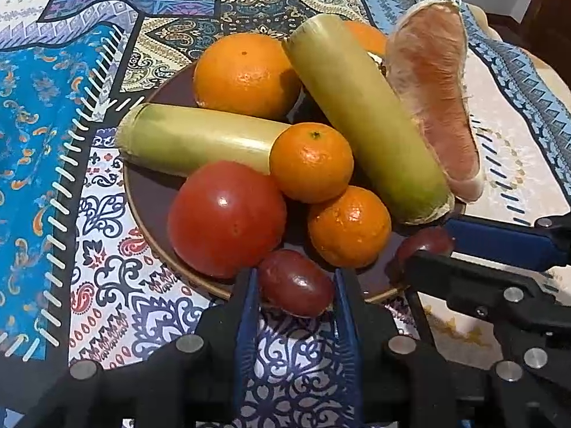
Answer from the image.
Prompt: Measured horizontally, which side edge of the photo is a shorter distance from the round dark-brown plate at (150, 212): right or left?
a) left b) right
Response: a)

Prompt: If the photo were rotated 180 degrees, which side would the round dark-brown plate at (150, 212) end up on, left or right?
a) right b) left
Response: a)

